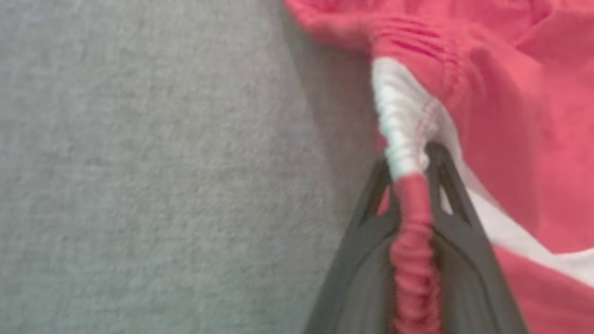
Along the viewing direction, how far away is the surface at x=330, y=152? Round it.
15 centimetres
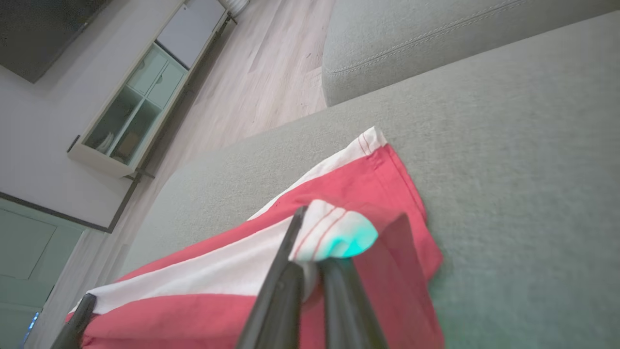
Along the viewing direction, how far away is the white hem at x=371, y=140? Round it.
21 centimetres
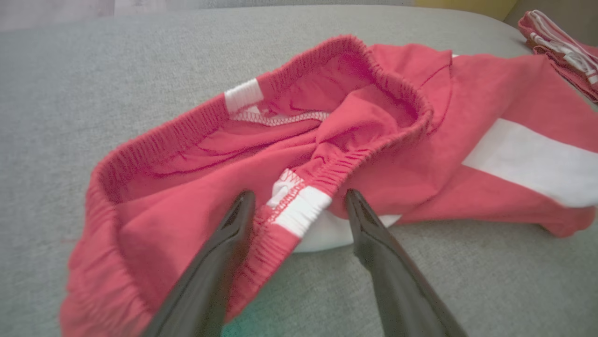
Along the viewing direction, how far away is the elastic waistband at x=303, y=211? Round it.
9 centimetres
